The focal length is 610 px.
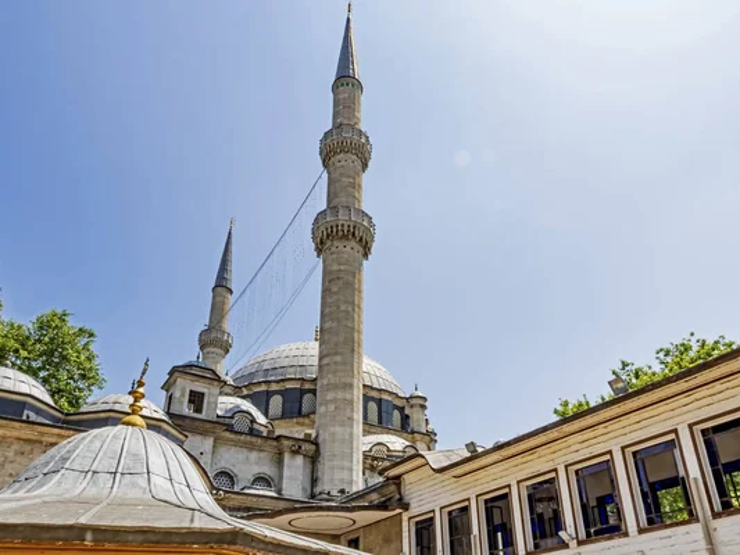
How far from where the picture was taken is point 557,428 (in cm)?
1126

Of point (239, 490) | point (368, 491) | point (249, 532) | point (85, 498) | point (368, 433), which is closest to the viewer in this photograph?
point (249, 532)

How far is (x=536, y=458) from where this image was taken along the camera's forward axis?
38.9 ft

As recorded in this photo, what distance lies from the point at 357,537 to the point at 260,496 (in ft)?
20.9

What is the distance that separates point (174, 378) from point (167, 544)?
22.0m

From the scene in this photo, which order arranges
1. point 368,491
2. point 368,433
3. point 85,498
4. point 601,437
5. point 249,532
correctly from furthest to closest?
point 368,433, point 368,491, point 601,437, point 85,498, point 249,532

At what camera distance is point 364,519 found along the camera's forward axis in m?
15.4

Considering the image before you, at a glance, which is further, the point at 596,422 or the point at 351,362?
the point at 351,362

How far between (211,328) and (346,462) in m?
14.9

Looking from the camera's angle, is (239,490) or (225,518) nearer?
(225,518)

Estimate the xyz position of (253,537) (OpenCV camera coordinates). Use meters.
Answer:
(-0.71, 1.58, 3.71)

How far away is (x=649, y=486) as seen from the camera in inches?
392

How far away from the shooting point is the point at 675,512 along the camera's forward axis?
9430 mm

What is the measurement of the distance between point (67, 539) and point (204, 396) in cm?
2168

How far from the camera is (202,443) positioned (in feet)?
75.7

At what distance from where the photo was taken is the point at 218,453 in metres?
23.7

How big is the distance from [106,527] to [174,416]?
2050cm

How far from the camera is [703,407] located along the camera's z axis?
9421mm

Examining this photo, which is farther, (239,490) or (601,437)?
(239,490)

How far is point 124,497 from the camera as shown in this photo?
4.49 m

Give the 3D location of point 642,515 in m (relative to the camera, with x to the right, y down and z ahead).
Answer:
(4.34, 3.80, 9.84)

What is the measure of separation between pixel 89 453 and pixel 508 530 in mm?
9223

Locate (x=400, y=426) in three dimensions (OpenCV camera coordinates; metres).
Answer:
(1.73, 8.50, 34.94)
